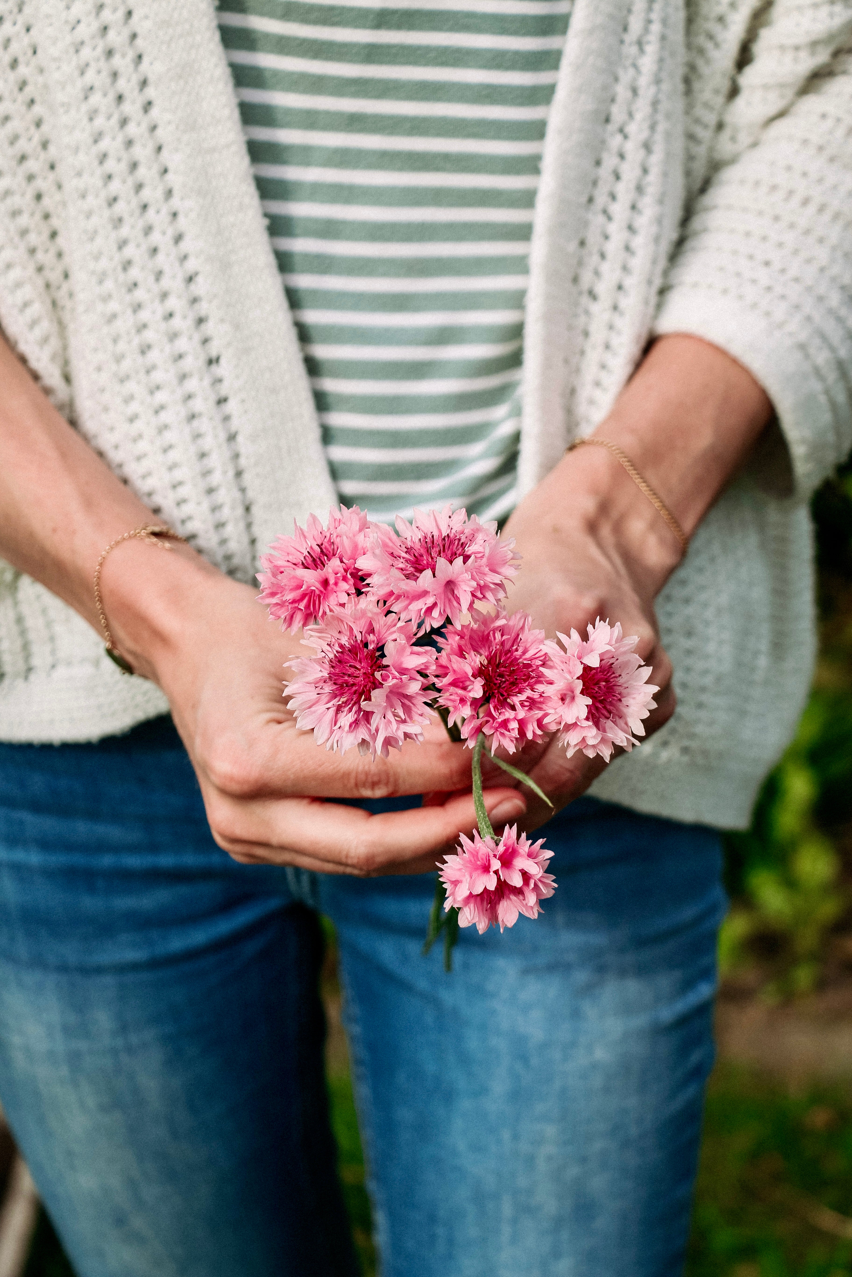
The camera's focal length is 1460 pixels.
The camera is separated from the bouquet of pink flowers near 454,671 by 18.5in.
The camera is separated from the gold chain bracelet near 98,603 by 23.8in.
